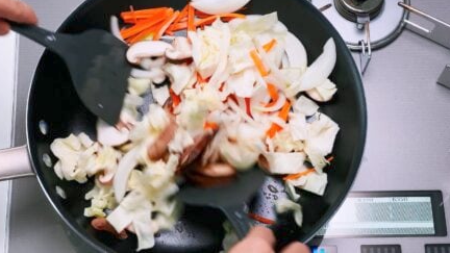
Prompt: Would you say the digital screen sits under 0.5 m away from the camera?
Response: no

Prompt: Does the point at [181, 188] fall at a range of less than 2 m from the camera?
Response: yes

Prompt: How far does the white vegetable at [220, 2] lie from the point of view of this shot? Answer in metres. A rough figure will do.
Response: 0.81

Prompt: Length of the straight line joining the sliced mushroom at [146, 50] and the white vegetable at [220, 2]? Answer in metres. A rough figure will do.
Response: 0.08

